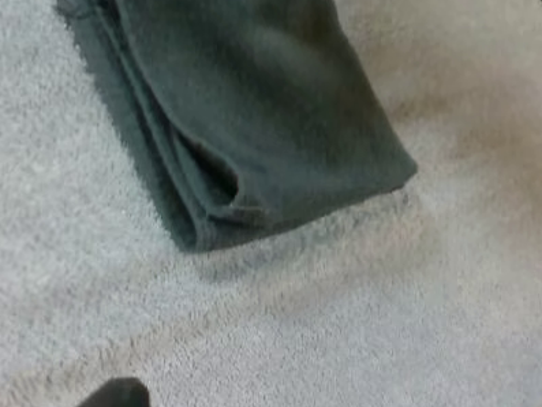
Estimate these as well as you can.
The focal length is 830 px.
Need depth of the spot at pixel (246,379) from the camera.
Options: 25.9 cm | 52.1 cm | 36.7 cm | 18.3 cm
36.7 cm

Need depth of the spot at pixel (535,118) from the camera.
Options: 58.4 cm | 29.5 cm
58.4 cm

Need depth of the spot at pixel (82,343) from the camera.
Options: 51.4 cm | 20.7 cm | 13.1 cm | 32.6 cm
32.6 cm

